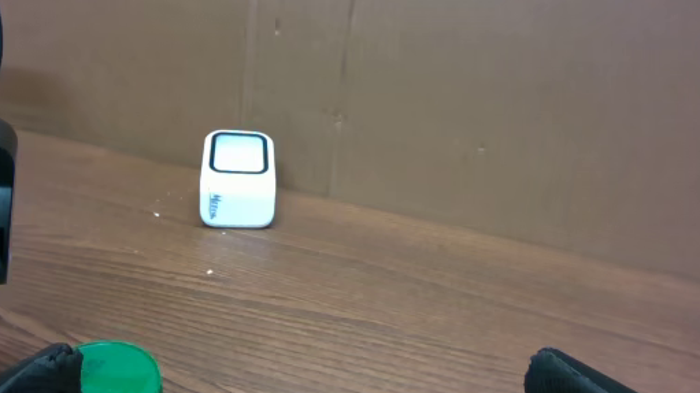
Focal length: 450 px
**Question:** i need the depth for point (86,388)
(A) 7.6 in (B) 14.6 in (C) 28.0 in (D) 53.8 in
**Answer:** A

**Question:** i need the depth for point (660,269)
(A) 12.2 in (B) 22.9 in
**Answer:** B

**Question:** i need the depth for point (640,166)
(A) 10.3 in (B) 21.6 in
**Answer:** B

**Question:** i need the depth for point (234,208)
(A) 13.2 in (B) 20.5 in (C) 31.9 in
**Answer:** B

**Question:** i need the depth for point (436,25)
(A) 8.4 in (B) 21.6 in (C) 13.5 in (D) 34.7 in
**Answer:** B

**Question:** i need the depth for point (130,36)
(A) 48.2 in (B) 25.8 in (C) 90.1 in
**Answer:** B

